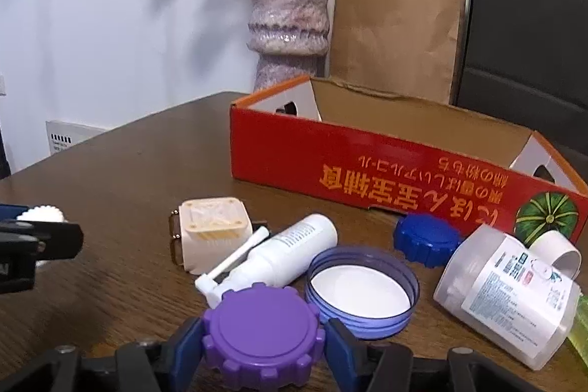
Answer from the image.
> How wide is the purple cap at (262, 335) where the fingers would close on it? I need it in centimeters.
4.6 centimeters
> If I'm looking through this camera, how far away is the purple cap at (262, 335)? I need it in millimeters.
138 millimeters
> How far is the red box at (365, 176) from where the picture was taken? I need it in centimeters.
30.1 centimeters
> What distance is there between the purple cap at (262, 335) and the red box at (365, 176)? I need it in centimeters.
20.3 centimeters
